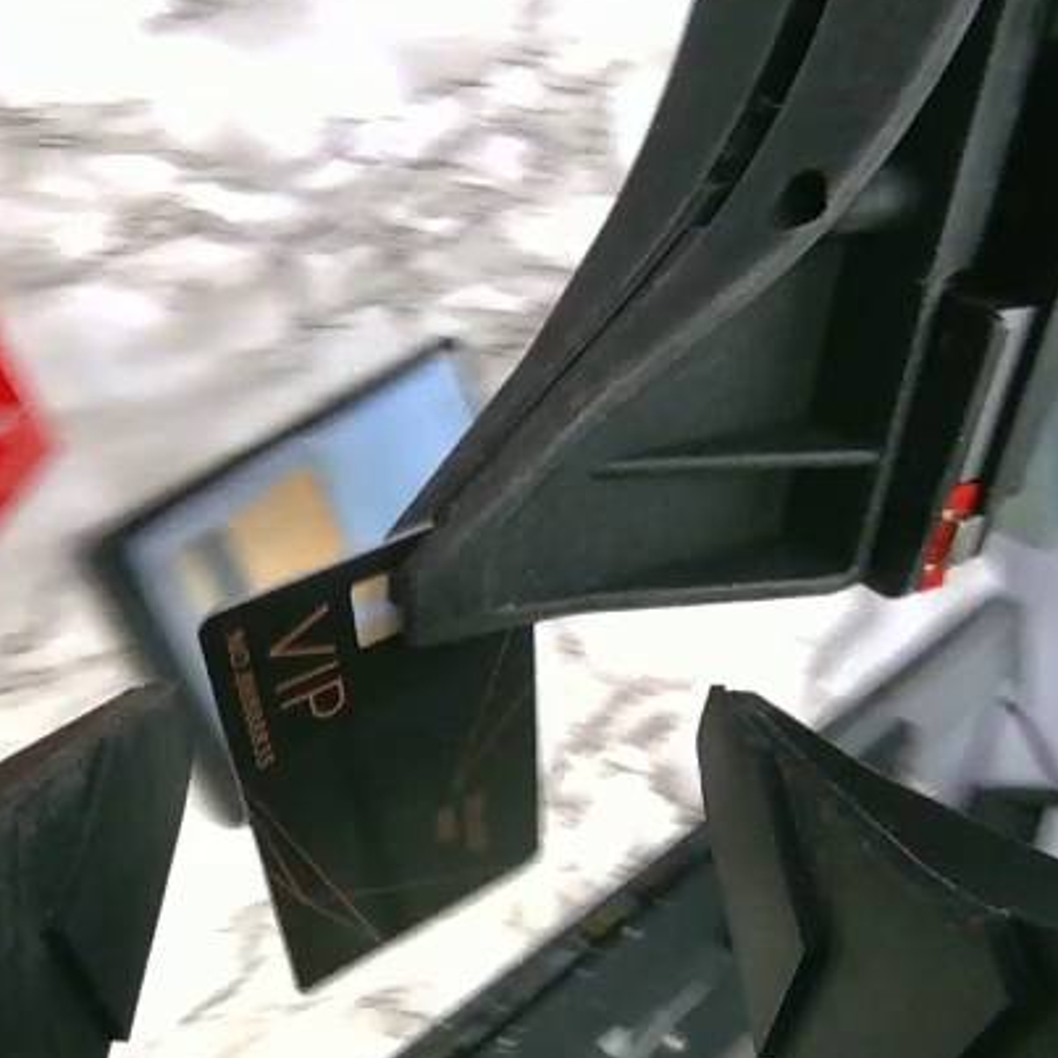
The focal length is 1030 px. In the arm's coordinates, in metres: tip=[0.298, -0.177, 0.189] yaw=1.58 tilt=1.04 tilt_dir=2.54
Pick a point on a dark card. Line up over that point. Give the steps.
Dark card: pixel (384, 754)
Going straight down, the gripper lands at: (383, 699)
Offset right in the picture ≈ 0.003 m
Offset up in the picture ≈ -0.010 m
Picture right, in the arm's axes = (cos(yaw), sin(yaw)) = (cos(1.58), sin(1.58)) = (-0.009, 1.000)
Picture up, in the arm's axes = (-sin(yaw), cos(yaw)) = (-1.000, -0.009)
Move = offset right × picture right + offset up × picture up = 0.003 × (-0.009, 1.000) + (-0.010) × (-1.000, -0.009) = (0.010, 0.003) m
Goal = tip + move = (0.298, -0.177) + (0.010, 0.003) = (0.308, -0.174) m
Length of the move = √(0.010² + 0.003²) = 0.010 m
Lined up already (within 0.02 m)? 0.010 < 0.02, so yes
